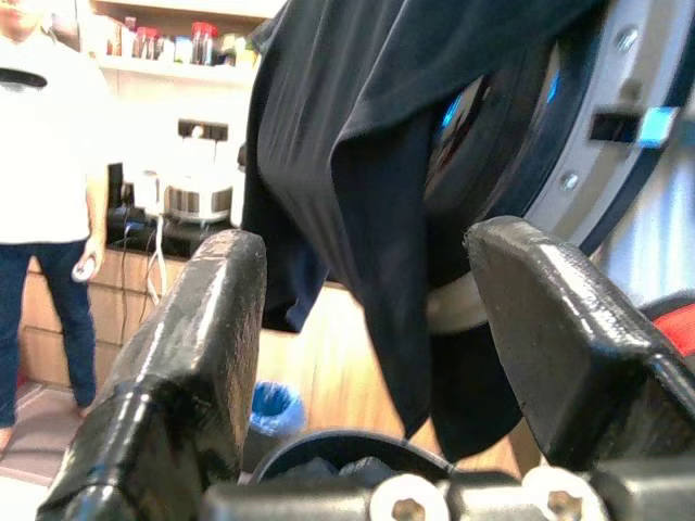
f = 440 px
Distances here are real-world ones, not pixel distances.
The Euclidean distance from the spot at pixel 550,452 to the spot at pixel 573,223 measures nine inches.
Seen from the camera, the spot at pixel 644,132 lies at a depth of ten inches.
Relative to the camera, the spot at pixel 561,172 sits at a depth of eleven inches.
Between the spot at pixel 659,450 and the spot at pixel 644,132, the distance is nine inches.
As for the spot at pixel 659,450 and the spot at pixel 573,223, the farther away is the spot at pixel 573,223.
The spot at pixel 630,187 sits ten inches from the camera.
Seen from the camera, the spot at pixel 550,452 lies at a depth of three inches.
